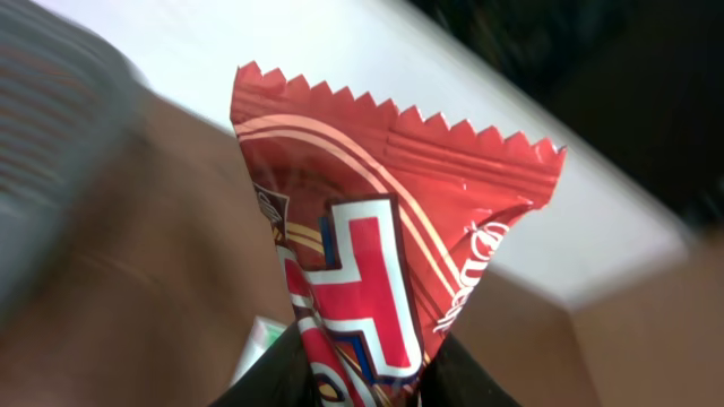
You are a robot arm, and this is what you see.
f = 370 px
### As seen in the photo, which lies farther from the camera: the spot at pixel (33,302) or the spot at pixel (319,124)?
A. the spot at pixel (319,124) B. the spot at pixel (33,302)
B

### Checking: how far is the spot at pixel (311,34) from my camera right now?
A. 2581 mm B. 586 mm C. 961 mm D. 1575 mm
B

### which one is more distant the spot at pixel (567,266) or the spot at pixel (232,202)
A. the spot at pixel (232,202) B. the spot at pixel (567,266)
B

### Find the depth of the spot at pixel (312,258).
A. 68 mm B. 142 mm C. 98 mm D. 47 mm
A

### Compute the norm of the vector from the spot at pixel (232,202) to the spot at pixel (319,124).
A. 960 mm B. 1487 mm C. 620 mm
C

### Give me the range from the camera to the spot at pixel (42,275).
A. 214 mm B. 106 mm C. 430 mm
C

